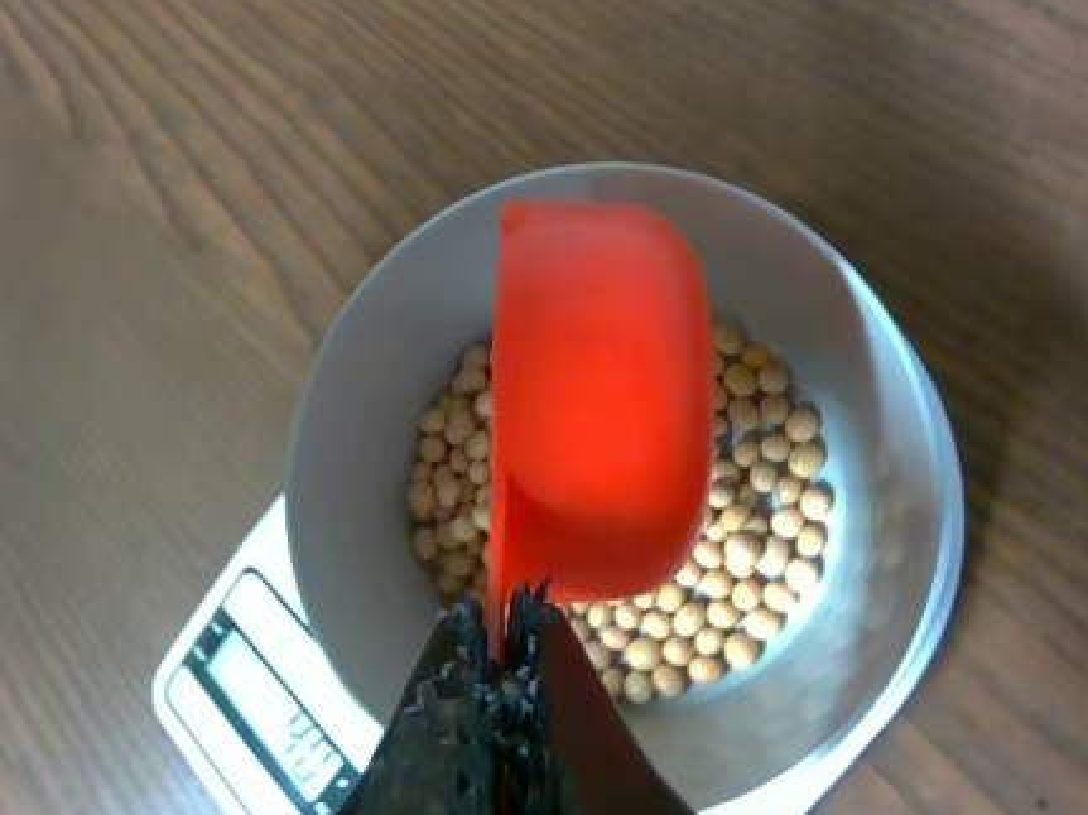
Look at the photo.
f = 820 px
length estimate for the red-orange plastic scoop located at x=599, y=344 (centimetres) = 5.5
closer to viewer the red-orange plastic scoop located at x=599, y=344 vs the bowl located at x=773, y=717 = red-orange plastic scoop
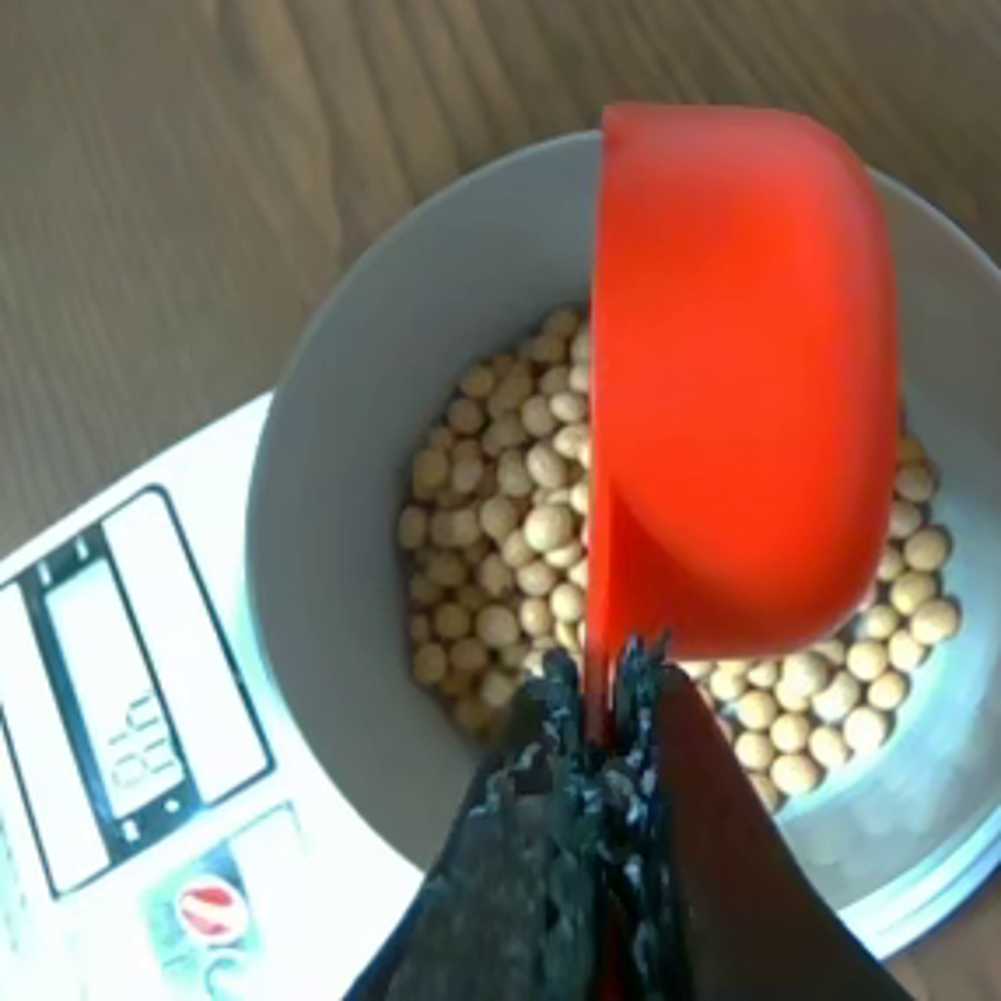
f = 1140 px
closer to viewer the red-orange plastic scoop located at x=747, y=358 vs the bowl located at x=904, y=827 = red-orange plastic scoop
